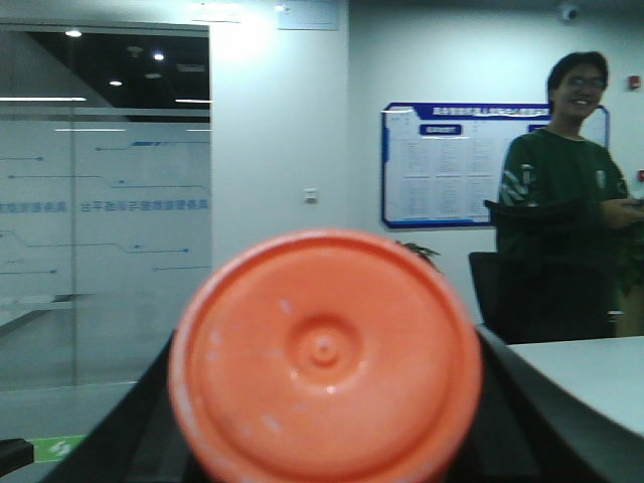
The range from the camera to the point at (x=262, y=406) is 7.7cm.
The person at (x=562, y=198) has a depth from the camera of 165.9cm.
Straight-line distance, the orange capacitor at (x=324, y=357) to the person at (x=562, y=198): 177.2cm.
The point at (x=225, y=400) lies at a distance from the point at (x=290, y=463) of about 1.4cm.
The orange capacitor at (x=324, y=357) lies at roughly 8.3cm from the camera.
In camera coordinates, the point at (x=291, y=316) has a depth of 8.6cm.
